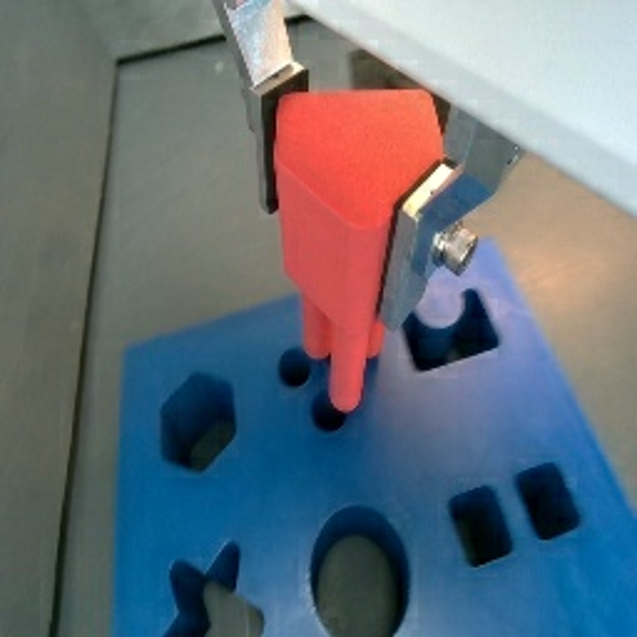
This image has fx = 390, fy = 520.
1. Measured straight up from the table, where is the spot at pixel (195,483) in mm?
50
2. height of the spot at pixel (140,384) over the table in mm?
51
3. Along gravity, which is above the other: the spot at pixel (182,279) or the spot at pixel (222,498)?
spot at pixel (222,498)
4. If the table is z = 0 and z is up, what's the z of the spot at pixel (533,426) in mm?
50
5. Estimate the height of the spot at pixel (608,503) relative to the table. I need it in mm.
50
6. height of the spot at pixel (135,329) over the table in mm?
0
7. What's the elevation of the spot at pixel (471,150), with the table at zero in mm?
177
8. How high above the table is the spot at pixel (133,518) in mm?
50
